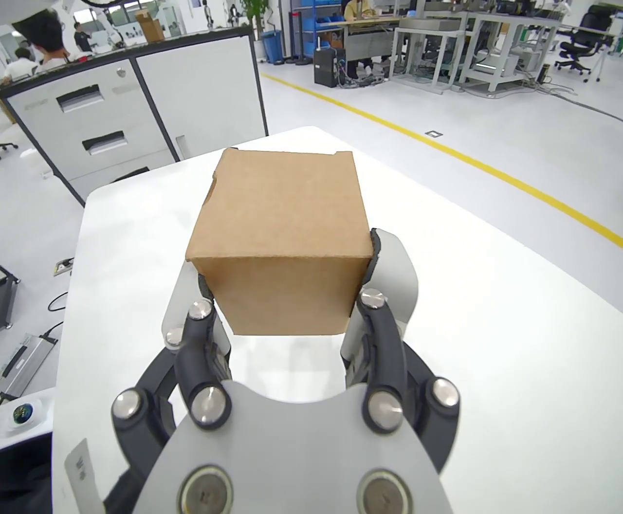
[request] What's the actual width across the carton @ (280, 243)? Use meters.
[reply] 0.077
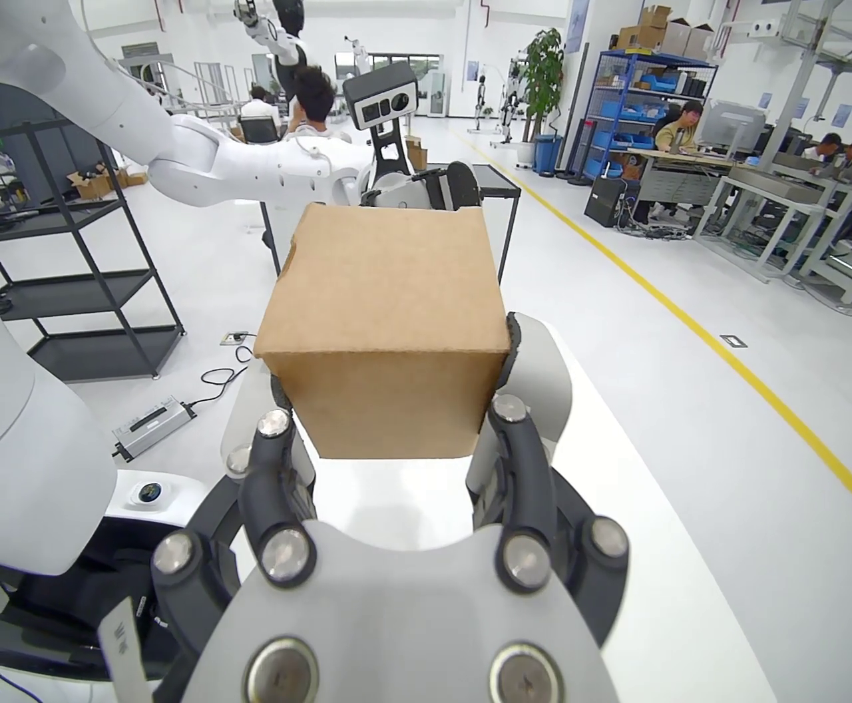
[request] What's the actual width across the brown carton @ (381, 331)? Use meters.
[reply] 0.078
